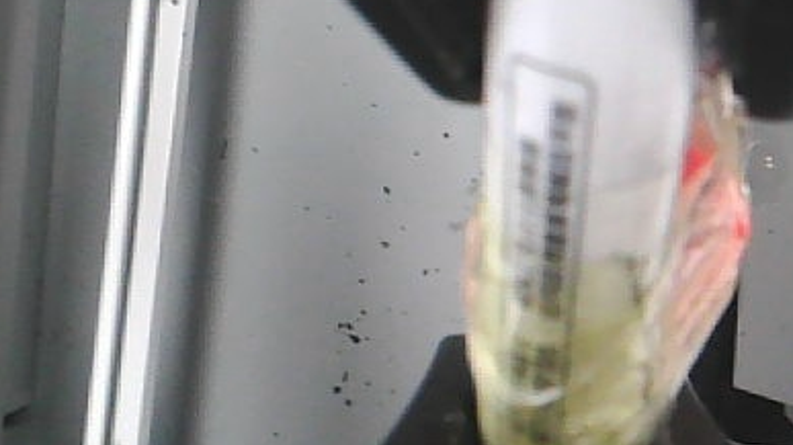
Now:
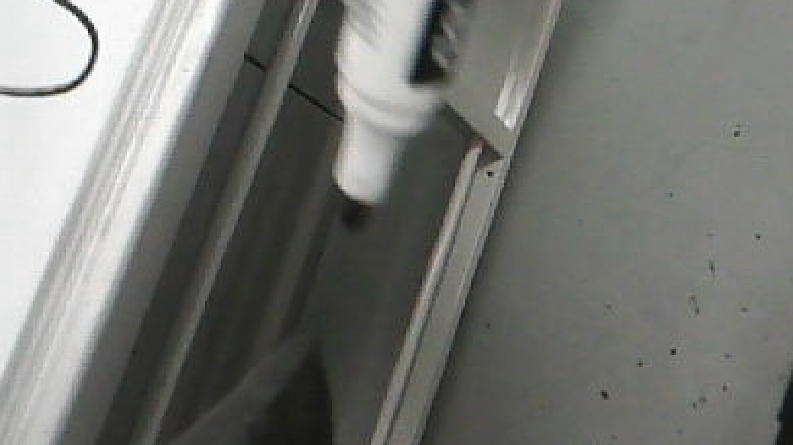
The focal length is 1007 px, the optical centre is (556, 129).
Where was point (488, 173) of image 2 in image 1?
[172, 0]
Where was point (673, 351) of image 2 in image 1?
[446, 136]
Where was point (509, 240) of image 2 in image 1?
[257, 60]
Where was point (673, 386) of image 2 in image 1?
[452, 169]
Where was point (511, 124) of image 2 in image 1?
out of view
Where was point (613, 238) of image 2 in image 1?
[366, 37]
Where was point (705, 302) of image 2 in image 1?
hidden
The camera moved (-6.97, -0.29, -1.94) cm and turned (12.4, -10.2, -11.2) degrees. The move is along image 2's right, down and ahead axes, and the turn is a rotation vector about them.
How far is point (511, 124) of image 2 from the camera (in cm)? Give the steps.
In image 1: out of view, so can't triangulate
Estimated depth ≈ 70.6 cm
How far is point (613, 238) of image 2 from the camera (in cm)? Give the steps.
In image 1: (366, 37)
Lens distortion: small
Corrected for the turn = (366, 37) rotated by (-12.4, 10.2, 11.2) degrees = (547, 237)
Disparity in x = 547 - 613 = -66 px
Pixels from centre = 547 - 556 = -9 px
Depth = (focal length * move right - pixels from centre * move ahead) / disparity = (1007 * (-6.97) - (-9) * (-1.94)) / (-66) = (-7018.79 - 17.46) / (-66) = -7036.25 / (-66) = 106.6 cm
